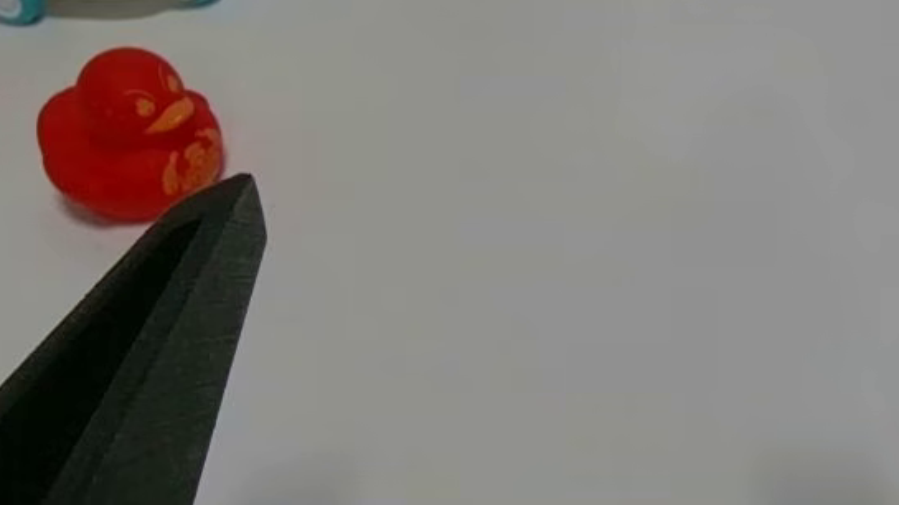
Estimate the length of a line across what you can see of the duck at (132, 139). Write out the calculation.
Real size ≈ 4.2 cm
Edges: (72, 200), (184, 88)
Apparent size = √((184 - 72)² + (200 - 88)²) = 158 px
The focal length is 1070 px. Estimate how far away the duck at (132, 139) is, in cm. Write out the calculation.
Distance from the camera = focal length × real size / apparent size = 1070 × 4.2 / 158 = 28.4 cm
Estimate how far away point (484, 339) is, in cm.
24.7
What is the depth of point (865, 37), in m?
0.32
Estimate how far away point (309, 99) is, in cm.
32.2
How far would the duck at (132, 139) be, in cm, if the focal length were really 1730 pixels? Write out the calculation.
Distance from the camera = focal length × real size / apparent size = 1730 × 4.2 / 158 = 46.0 cm
